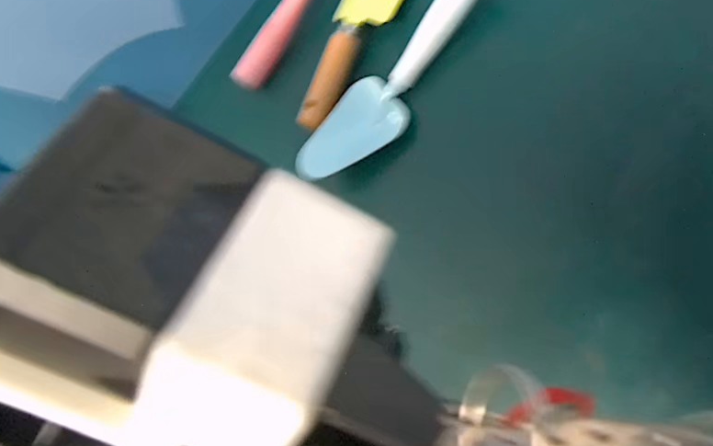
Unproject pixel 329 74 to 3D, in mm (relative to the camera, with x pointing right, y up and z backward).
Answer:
(-19, 120, -546)

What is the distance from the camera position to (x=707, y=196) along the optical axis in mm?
326

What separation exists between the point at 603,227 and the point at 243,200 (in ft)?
1.00

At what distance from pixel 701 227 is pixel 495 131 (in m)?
0.17

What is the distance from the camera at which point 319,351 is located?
0.330ft

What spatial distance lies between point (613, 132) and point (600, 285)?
0.10m

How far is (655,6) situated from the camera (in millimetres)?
381

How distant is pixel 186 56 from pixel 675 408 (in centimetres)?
61.7

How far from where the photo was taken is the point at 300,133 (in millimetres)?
579

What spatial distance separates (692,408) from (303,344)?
0.29 metres

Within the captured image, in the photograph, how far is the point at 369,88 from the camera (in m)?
0.53

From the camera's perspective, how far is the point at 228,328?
4.08 inches

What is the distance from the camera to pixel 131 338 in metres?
0.11

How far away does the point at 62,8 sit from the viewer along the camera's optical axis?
0.67m

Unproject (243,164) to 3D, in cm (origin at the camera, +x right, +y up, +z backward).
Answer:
(-1.7, 1.0, -11.6)

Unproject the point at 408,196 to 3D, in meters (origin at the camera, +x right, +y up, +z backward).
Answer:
(0.042, 0.020, -0.480)

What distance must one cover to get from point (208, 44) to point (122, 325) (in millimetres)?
683

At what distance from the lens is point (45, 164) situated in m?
0.12
